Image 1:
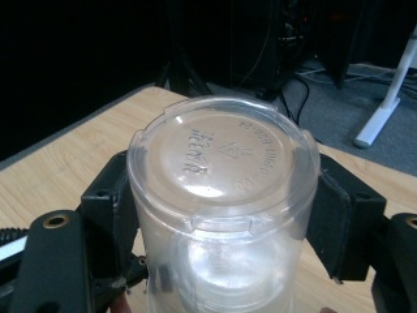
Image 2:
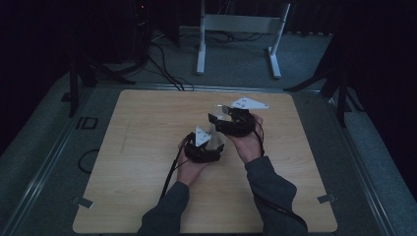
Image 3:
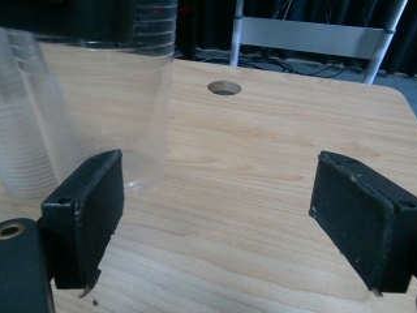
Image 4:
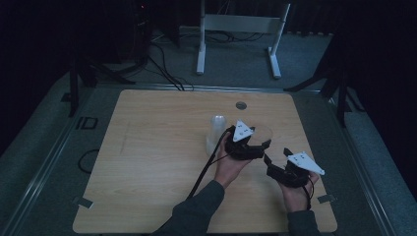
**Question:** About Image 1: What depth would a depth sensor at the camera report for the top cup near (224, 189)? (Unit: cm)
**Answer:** 7.2

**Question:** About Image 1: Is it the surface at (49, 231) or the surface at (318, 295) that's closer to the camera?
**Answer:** surface at (49, 231)

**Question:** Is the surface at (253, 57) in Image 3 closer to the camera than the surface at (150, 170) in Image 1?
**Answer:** No.

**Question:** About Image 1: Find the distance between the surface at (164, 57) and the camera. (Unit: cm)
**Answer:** 148.3

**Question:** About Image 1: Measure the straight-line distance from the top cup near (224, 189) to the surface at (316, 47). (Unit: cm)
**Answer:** 210.9

